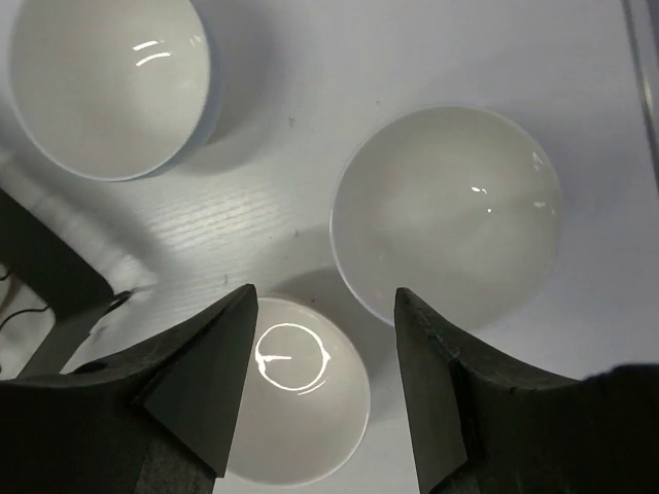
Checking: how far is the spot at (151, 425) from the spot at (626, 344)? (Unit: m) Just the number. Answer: 0.296
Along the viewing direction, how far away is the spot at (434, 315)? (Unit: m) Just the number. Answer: 0.112
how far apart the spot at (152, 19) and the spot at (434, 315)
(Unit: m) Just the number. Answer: 0.245
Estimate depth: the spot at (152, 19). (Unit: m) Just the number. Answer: 0.242
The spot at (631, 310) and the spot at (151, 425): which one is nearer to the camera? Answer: spot at (151, 425)
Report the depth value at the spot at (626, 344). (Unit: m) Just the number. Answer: 0.263
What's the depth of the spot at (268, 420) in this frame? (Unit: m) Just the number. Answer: 0.266
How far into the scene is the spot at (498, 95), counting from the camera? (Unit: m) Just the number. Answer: 0.249
